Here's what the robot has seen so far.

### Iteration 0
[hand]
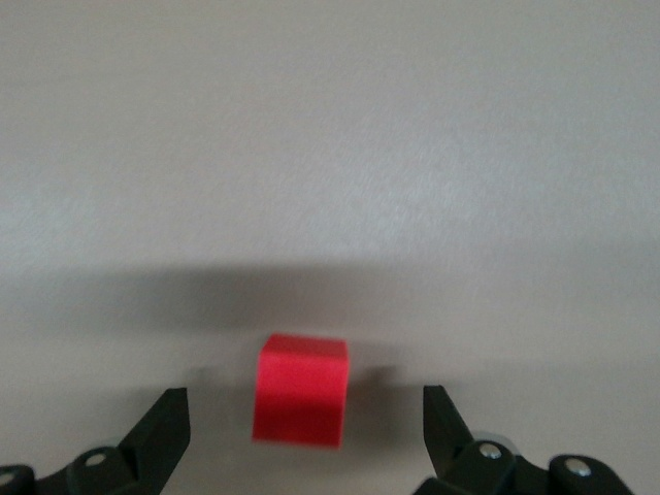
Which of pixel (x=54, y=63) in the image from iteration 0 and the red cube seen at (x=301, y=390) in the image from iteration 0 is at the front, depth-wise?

The red cube seen at (x=301, y=390) in the image from iteration 0.


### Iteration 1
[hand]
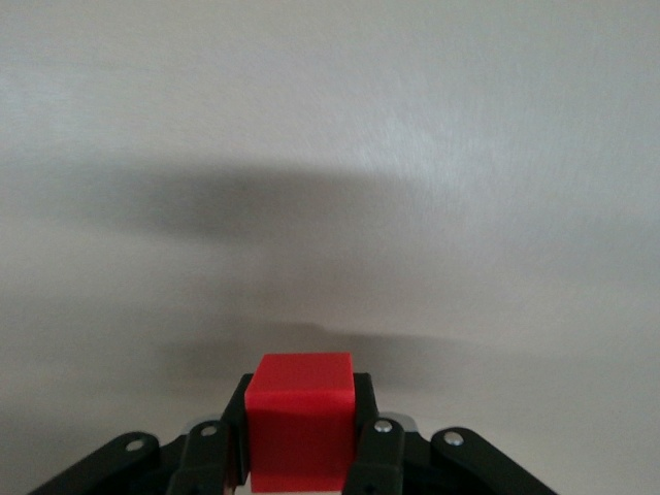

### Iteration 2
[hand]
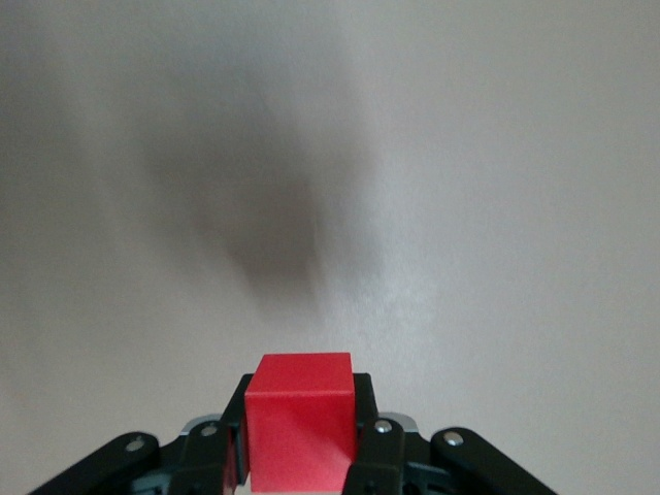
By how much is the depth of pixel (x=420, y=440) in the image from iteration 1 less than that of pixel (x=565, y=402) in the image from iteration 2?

13.6 cm.

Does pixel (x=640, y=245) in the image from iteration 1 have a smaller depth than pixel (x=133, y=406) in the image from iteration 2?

Yes.

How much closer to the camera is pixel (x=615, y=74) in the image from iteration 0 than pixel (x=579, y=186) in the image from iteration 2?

5.6 cm.

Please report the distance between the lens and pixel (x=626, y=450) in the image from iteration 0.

18.0 cm.

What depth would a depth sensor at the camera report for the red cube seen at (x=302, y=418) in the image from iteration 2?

12.4 cm.

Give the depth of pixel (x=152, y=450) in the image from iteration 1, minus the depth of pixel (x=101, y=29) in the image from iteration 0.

-6.9 cm.

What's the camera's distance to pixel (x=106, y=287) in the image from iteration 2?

23.5 cm.

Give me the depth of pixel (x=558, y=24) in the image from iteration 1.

16.0 cm.

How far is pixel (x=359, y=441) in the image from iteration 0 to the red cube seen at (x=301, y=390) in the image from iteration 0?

5.1 cm.

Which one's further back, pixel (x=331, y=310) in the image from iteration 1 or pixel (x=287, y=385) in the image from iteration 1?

Pixel (x=331, y=310) in the image from iteration 1.

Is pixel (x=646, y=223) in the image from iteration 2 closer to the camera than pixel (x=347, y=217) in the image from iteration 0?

No.

